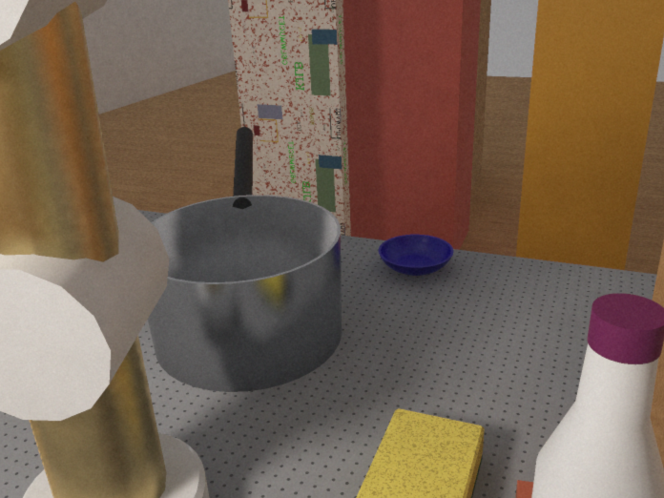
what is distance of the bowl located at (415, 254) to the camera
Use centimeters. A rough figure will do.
85 cm.
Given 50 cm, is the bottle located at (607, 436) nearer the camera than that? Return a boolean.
True
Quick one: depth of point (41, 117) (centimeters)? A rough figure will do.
33 cm.
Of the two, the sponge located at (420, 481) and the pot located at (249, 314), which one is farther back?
The pot.
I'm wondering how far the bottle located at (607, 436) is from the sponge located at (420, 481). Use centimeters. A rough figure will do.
20 cm.
